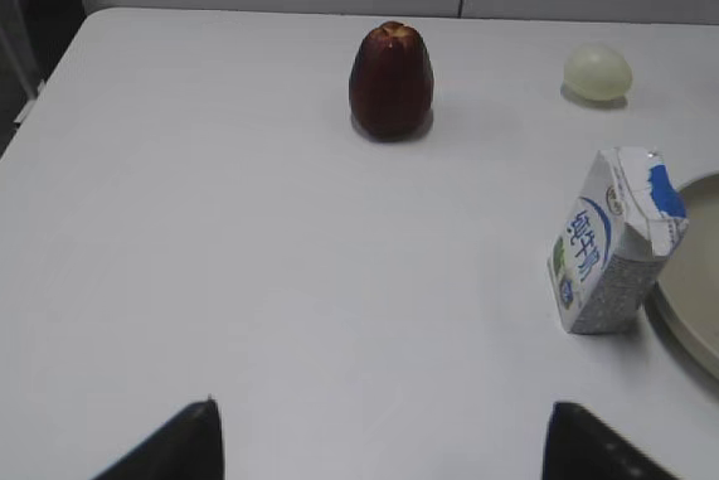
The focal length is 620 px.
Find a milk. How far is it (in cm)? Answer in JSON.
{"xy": [616, 238], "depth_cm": 35.4}
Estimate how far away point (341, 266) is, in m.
0.44
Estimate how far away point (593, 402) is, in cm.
38.9
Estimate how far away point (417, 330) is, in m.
0.41
